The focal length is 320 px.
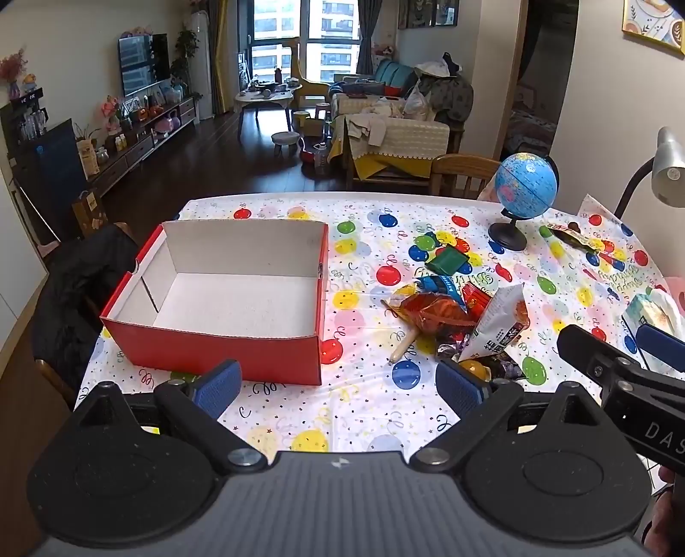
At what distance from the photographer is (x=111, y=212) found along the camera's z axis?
2.089m

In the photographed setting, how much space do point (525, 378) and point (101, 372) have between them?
24.84 inches

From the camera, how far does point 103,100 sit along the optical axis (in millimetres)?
2069

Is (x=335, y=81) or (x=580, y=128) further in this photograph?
(x=335, y=81)

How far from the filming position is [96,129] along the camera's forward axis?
2053mm

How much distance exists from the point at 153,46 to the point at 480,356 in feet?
14.505

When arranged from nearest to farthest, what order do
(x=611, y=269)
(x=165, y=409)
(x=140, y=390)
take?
(x=165, y=409) < (x=140, y=390) < (x=611, y=269)

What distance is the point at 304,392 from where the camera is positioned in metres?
0.386

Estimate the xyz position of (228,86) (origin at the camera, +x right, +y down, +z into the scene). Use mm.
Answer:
(-1663, -3005, 3964)

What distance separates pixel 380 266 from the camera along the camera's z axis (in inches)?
22.28

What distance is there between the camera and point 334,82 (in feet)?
13.271

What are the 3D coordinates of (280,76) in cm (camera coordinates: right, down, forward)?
(-76.2, -270.4, 347.2)

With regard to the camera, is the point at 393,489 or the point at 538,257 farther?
the point at 538,257

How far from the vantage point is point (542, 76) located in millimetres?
3236

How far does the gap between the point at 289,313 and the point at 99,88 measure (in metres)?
3.269

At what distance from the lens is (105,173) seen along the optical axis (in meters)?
1.991

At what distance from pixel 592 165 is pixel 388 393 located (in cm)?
116.3

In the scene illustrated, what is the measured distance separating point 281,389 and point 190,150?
3.489 m

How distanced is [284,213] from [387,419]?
19.30 inches

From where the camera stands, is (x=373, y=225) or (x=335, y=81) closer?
(x=373, y=225)

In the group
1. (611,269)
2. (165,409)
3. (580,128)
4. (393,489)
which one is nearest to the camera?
(393,489)

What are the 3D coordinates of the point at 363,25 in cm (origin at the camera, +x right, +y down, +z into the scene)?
(35.7, -377.3, 351.1)

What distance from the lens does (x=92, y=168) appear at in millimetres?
1837
